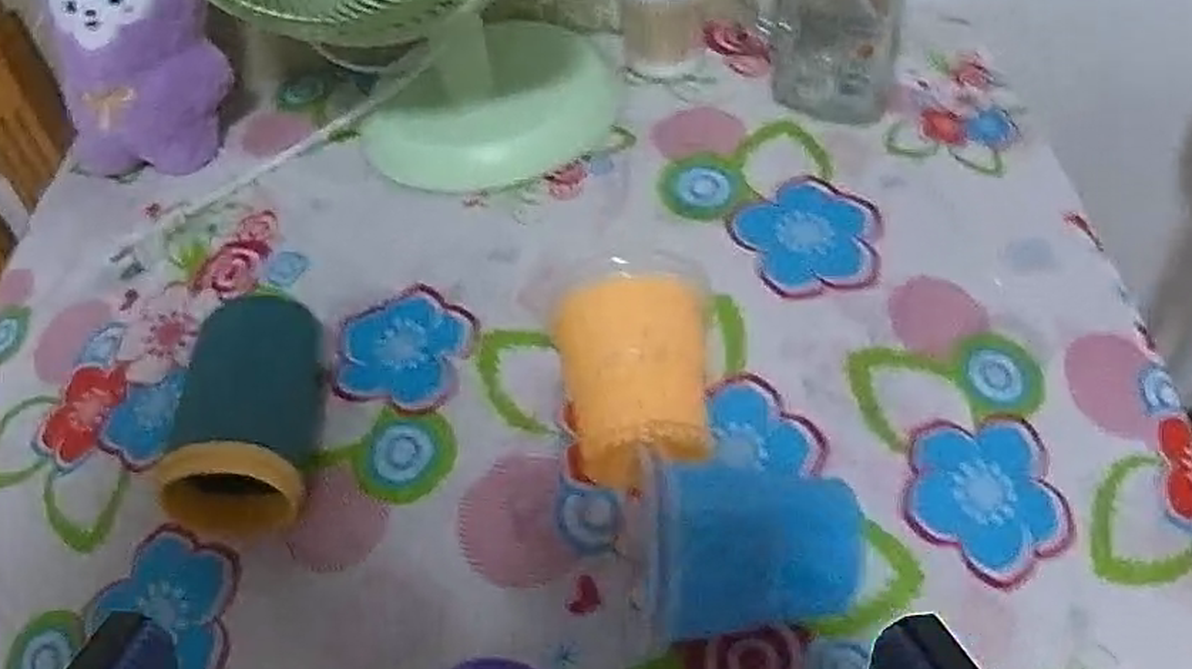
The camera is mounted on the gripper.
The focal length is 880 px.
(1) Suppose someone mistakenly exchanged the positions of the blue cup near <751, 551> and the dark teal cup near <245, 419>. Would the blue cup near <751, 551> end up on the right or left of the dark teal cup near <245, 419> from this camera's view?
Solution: left
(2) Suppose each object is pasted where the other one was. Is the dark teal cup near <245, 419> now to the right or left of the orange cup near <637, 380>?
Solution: right
